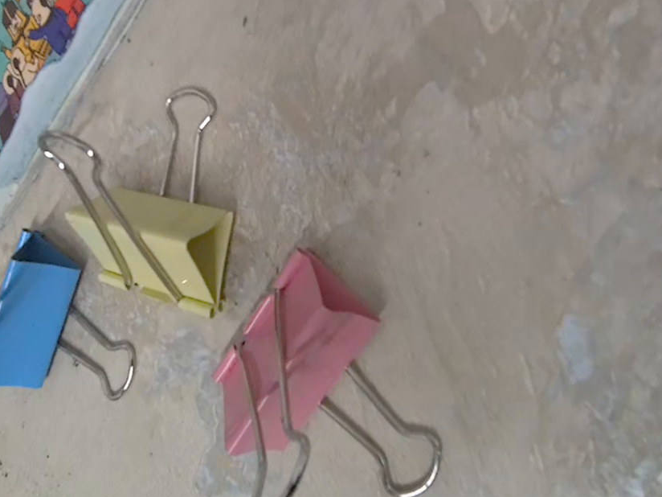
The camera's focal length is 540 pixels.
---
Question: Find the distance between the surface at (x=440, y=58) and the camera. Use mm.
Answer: 157

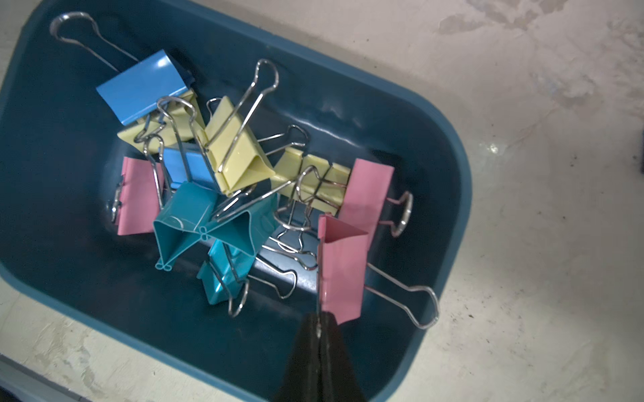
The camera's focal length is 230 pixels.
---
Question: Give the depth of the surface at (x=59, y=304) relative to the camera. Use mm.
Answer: 118

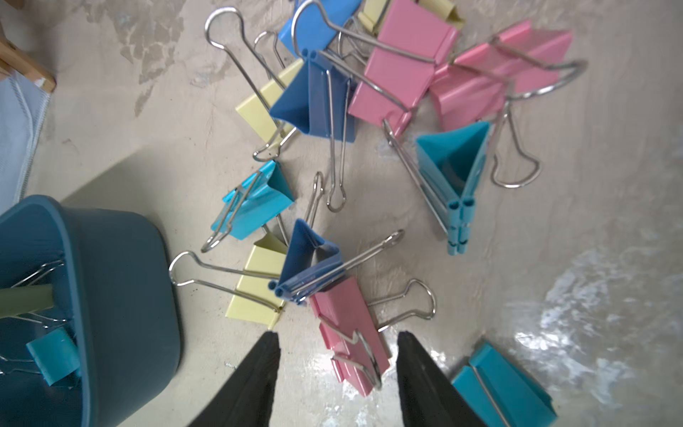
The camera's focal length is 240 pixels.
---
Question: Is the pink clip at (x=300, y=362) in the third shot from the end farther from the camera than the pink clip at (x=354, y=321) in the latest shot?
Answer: yep

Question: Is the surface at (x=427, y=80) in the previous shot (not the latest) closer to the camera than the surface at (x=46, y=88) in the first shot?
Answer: yep

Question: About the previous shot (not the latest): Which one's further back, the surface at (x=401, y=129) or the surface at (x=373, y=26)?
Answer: surface at (x=373, y=26)

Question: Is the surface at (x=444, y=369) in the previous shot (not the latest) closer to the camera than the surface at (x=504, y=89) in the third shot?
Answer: nope

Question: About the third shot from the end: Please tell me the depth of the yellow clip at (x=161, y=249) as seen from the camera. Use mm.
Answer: 170

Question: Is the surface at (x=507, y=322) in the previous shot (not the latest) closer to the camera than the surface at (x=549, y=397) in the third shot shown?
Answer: nope

